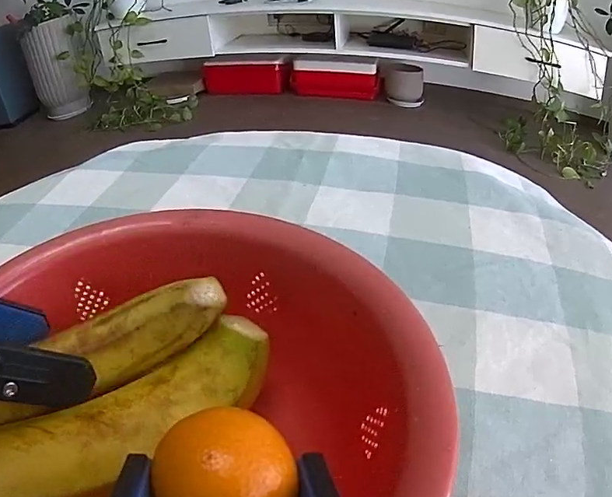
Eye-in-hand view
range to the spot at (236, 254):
200 mm
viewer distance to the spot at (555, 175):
1457 mm
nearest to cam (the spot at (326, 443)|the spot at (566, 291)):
the spot at (326, 443)
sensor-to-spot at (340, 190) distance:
334 mm
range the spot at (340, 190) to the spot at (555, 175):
1414 mm
